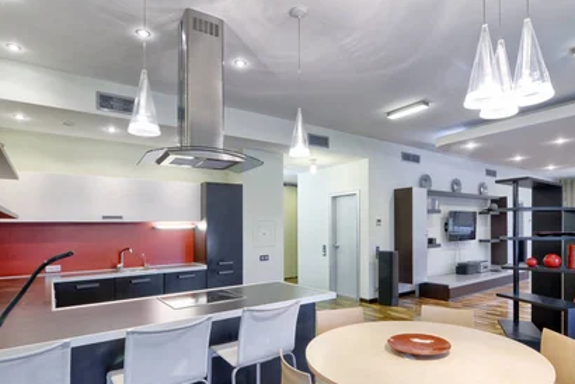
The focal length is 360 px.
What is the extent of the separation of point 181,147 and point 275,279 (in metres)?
3.41

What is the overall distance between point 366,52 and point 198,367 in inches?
115

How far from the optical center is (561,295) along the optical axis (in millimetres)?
3597

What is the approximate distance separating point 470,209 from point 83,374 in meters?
8.52

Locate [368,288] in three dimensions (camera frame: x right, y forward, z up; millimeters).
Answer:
(1461, 6204, -1743)

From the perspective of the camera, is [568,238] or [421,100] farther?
[421,100]

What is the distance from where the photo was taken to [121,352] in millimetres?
2185

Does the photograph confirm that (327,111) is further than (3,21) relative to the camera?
Yes

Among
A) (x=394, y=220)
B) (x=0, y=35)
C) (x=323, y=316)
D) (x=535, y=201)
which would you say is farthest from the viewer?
(x=394, y=220)

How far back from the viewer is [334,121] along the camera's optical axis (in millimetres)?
5429

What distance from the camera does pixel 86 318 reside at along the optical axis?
7.10 ft

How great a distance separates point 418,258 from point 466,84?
347 cm

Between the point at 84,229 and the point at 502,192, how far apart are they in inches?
386

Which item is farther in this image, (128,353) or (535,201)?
(535,201)

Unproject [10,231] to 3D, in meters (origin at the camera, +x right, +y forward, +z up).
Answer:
(-3.04, 4.03, -0.46)

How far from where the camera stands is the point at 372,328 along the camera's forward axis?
7.45 feet

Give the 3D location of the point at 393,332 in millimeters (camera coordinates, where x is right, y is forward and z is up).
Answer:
(683, 2183, -909)

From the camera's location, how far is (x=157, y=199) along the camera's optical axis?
4629mm

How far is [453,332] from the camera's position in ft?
7.15

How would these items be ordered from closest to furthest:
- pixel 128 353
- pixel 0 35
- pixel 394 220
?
pixel 128 353, pixel 0 35, pixel 394 220

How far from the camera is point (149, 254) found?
4.82 m

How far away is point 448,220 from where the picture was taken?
7737 mm

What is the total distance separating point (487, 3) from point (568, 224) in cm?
269
